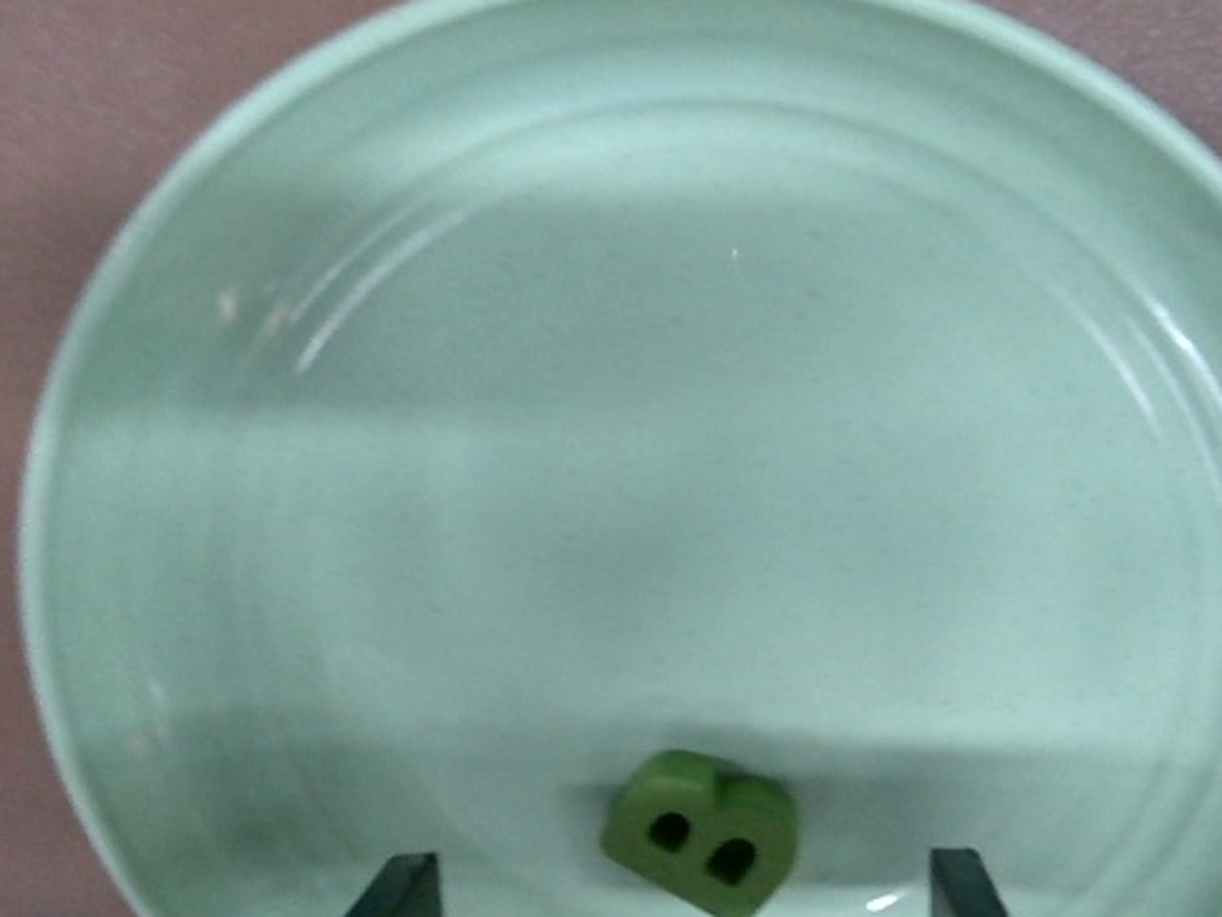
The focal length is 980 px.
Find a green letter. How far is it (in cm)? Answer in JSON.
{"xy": [701, 835], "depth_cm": 16.2}
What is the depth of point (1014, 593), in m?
0.15
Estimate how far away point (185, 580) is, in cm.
15.3
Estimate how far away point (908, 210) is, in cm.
13.4
